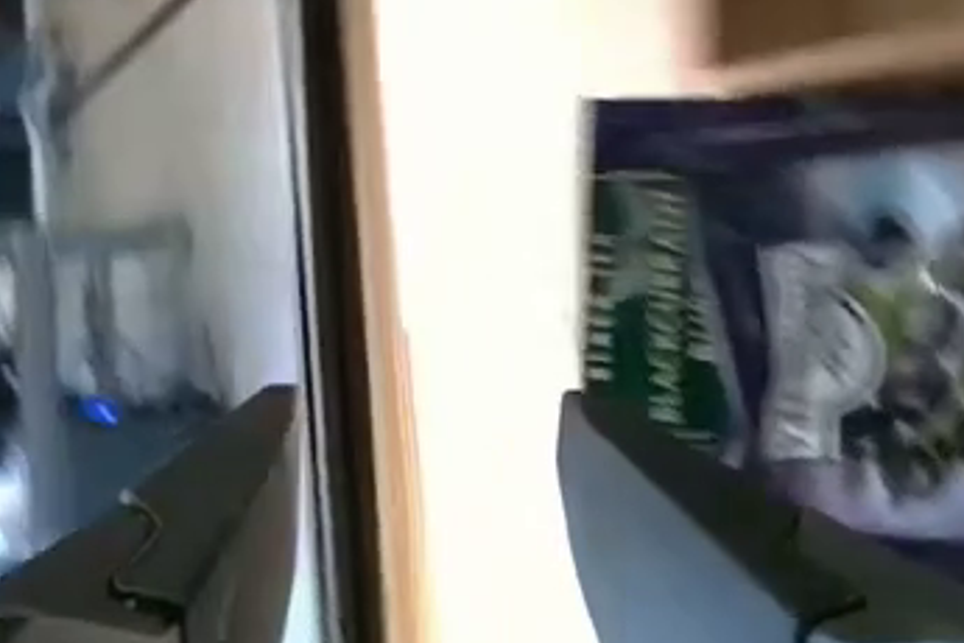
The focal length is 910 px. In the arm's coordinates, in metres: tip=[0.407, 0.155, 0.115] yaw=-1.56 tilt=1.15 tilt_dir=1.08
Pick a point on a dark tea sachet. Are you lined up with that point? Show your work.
Dark tea sachet: pixel (917, 339)
Spot straight below the gripper: (714, 425)
Error right in the picture ≈ 0.022 m
Error up in the picture ≈ 0.012 m
Picture right, in the arm's axes = (cos(yaw), sin(yaw)) = (cos(-1.56), sin(-1.56)) = (0.011, -1.000)
Picture up, in the arm's axes = (-sin(yaw), cos(yaw)) = (1.000, 0.011)
Move = error right · picture right + error up · picture up = 0.022 · (0.011, -1.000) + 0.012 · (1.000, 0.011) = (0.012, -0.022) m
Target = tip + move = (0.407, 0.155) + (0.012, -0.022) = (0.419, 0.133) m
Length of the move = √(0.012² + (-0.022)²) = 0.025 m
Lined up (within 0.02 m)? 0.025 ≥ 0.02, so no
